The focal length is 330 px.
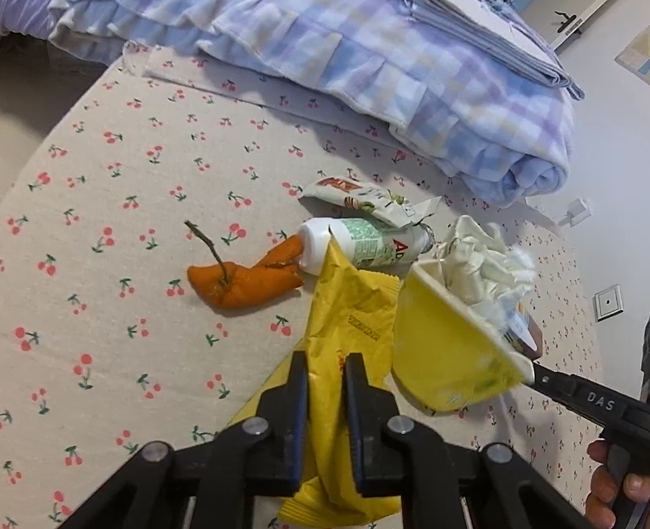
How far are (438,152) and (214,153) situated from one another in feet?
0.72

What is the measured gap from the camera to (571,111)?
0.885ft

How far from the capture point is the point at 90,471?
4.11 inches

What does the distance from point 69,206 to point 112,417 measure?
0.433ft

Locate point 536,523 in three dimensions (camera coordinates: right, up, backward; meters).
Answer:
(0.046, -0.055, -0.042)

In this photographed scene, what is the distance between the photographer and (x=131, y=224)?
17.6cm

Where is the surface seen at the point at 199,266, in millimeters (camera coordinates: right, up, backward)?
(-76, 0, -186)

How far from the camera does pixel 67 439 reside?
0.11 metres

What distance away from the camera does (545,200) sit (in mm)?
994

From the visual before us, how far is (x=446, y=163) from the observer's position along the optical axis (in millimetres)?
330

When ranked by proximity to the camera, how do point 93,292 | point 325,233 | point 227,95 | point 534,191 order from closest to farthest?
point 93,292 → point 325,233 → point 227,95 → point 534,191

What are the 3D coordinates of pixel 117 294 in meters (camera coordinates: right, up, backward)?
(-0.116, -0.015, -0.155)

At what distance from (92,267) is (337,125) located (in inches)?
10.04

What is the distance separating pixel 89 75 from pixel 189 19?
61.8cm

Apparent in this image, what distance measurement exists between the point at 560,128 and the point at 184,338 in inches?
15.01

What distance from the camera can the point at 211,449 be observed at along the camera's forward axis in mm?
64

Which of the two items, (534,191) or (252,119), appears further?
(534,191)

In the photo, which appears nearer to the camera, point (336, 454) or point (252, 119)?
point (336, 454)

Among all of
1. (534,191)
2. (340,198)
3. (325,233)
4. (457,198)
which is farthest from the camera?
(457,198)

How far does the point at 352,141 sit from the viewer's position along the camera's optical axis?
317 mm

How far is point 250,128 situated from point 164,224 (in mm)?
122

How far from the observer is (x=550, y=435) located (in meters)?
0.26

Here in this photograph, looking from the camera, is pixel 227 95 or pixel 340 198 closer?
pixel 340 198
